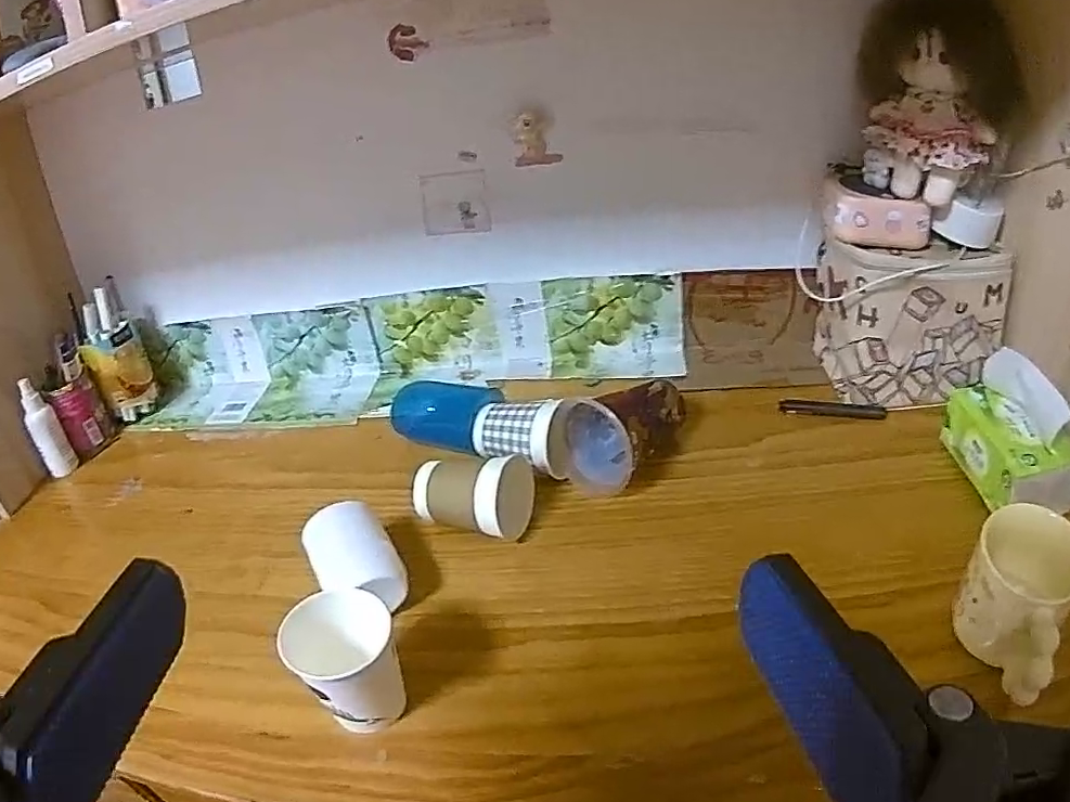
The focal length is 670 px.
- Could you tell me the width of the brown cup at (474, 496) (centimeters)?
- 5.7 cm.
- The white cup at (352, 551) is how far from the camera (centimeters)?
- 48.4 cm.
- Figure out the length of the brown cup at (474, 496). I need it in centimeters.
- 10.3 cm.
- How far away does the brown cup at (474, 496) sit from the point where this was shot (centimeters)?
- 51.7 cm.
